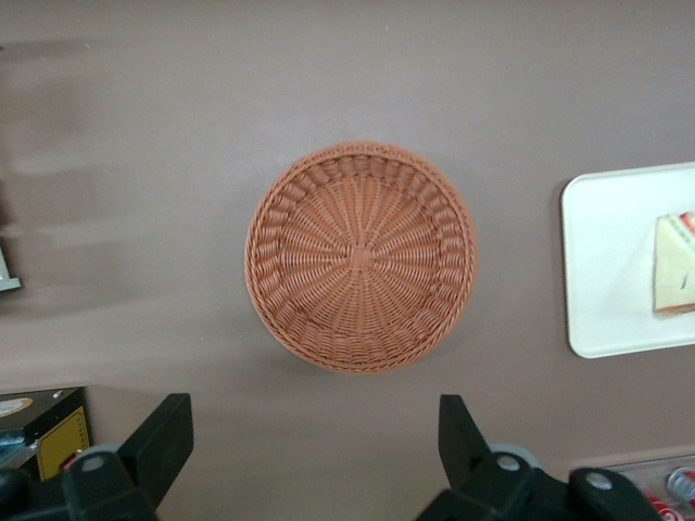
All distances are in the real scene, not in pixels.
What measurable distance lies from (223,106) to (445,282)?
37.5 centimetres

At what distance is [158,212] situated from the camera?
22.09 inches

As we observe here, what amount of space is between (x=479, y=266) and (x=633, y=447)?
0.377 metres

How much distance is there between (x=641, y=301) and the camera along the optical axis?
0.616m

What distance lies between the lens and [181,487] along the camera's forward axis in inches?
23.69

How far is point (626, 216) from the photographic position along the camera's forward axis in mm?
601

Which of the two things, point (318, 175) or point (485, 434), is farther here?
point (485, 434)

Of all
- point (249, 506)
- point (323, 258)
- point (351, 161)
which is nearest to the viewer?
point (351, 161)

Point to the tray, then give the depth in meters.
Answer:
[609, 272], 0.609 meters

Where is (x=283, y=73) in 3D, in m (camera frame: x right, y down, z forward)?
(-0.088, -0.254, 0.553)

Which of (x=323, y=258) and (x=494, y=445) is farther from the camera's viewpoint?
(x=494, y=445)

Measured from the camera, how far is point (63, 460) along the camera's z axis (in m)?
0.514

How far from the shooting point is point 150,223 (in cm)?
56.2

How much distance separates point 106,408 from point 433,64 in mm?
652

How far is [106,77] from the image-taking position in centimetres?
53.9

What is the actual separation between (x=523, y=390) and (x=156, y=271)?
551mm

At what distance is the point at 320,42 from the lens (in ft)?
1.811

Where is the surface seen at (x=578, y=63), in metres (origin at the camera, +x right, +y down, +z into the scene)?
(0.314, -0.279, 0.576)
